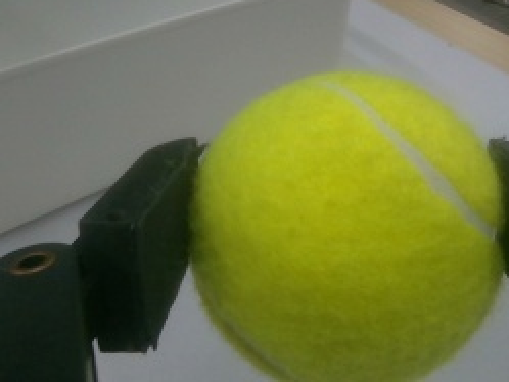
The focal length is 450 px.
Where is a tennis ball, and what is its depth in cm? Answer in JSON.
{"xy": [346, 211], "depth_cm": 6.4}
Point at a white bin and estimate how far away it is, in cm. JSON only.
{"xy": [80, 64], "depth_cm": 20.3}
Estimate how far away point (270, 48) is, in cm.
27.1
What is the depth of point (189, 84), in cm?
24.8
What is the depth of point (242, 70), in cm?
26.6
